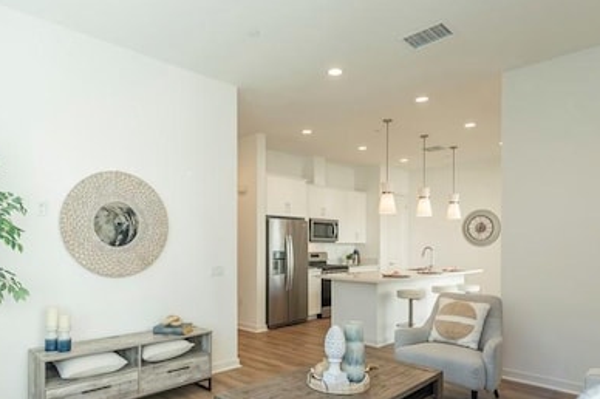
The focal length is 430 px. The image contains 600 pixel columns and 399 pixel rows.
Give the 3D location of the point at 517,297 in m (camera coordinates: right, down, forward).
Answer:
(2.01, 0.93, 3.93)

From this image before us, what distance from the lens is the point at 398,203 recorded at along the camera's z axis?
29.1 feet

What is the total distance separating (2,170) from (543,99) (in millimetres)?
4365

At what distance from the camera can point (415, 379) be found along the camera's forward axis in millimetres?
2483

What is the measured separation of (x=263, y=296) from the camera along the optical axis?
6118mm

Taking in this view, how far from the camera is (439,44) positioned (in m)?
3.59

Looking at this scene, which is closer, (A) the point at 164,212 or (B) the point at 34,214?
(B) the point at 34,214

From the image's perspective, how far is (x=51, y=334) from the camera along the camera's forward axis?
2.89 meters

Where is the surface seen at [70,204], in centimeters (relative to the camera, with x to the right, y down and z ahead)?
(-174, 5, 323)

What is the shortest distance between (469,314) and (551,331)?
0.90m

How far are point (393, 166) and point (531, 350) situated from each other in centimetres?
537

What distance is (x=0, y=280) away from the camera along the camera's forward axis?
103 inches

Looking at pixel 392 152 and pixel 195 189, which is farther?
pixel 392 152

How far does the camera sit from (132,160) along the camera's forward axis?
3623mm

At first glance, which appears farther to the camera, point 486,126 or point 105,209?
point 486,126

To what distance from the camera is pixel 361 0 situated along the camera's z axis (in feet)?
9.93

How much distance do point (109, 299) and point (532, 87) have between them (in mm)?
4097

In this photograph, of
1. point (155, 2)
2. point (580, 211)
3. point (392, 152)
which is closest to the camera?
point (155, 2)

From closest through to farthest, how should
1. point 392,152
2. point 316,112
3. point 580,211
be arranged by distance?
point 580,211, point 316,112, point 392,152

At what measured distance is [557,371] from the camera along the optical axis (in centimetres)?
363

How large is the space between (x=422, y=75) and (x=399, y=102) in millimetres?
782

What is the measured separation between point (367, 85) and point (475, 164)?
16.0ft

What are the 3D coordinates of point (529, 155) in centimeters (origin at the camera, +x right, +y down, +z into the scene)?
(208, -38, 400)
